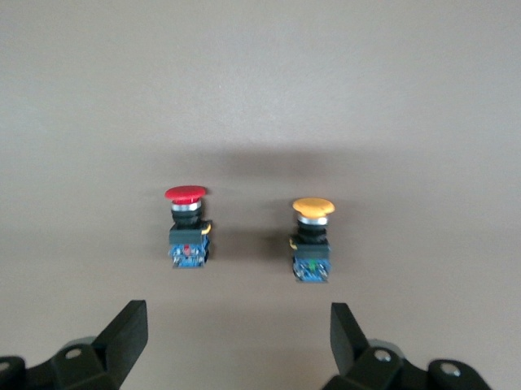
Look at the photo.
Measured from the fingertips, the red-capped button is 16.1cm away.
